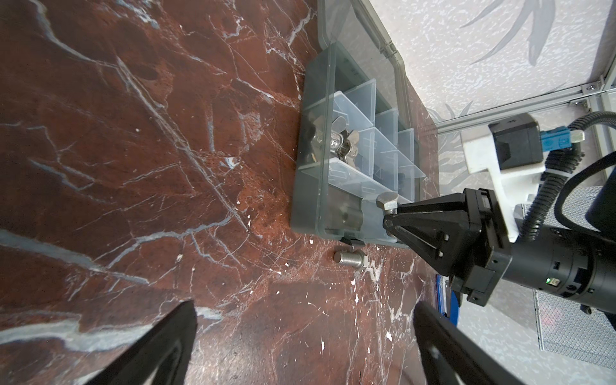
**Question:** How distant is the surface at 312,364 from the surface at 70,27 in inches? Tell me briefly.
**Answer:** ~12.6 in

**Question:** checking depth order, the surface at 70,27 or the surface at 387,217 nearer the camera? Tell me briefly.
**Answer:** The surface at 70,27 is in front.

**Question:** am i right that the surface at 411,236 is further from camera than the surface at 116,321
(yes/no)
**Answer:** yes

**Question:** Determine the distance from the surface at 387,217 to the surface at 411,236. Measure in inches. Tell me briefly.
**Answer:** Roughly 1.3 in in a straight line.

